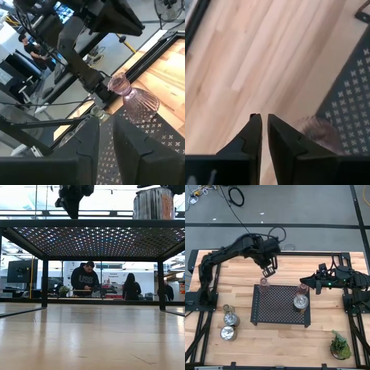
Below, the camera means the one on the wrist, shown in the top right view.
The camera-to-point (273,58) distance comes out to 37.4 cm.
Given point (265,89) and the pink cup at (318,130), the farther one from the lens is point (265,89).
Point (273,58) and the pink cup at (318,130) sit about 19.4 cm from each other.
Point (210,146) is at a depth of 37.5 cm.
